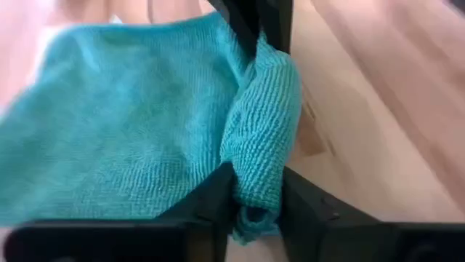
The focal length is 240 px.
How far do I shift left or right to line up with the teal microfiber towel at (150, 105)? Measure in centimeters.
Left: 5.9 centimetres.
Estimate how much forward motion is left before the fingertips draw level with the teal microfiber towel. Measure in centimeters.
3.7 centimetres.
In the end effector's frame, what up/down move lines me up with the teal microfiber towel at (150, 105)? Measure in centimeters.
Up: 2.4 centimetres.
